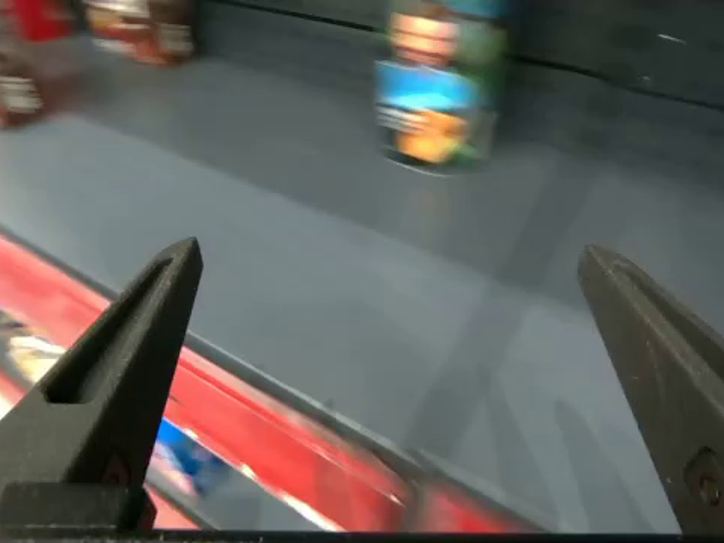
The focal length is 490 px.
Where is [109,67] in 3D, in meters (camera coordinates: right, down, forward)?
(-0.260, -0.211, 0.504)

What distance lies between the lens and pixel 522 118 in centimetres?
41.2

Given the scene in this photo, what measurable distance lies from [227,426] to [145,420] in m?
0.19

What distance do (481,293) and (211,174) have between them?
22.2 cm

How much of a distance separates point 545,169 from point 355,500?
0.27 m

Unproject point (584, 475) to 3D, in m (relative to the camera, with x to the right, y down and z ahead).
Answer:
(0.096, 0.088, 0.213)

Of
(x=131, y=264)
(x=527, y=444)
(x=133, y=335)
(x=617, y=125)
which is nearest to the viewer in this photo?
(x=133, y=335)

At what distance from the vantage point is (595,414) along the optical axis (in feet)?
0.76

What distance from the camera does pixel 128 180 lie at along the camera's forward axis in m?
0.37

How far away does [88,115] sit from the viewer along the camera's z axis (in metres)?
0.44

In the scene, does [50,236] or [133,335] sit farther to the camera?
[50,236]

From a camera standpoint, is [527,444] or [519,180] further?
[519,180]

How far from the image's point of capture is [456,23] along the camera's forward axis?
0.30m

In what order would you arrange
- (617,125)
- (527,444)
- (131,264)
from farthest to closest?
1. (617,125)
2. (131,264)
3. (527,444)

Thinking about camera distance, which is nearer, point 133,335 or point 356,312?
point 133,335

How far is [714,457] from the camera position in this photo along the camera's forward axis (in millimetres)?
77

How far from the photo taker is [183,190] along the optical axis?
0.36 m

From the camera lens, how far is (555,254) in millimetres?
309

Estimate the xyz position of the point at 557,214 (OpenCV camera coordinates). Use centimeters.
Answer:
(13.3, -3.9, 33.6)

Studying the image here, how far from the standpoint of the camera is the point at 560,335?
0.26m

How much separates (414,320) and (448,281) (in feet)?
0.12

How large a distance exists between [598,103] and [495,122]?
0.08 meters

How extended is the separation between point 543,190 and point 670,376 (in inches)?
11.40
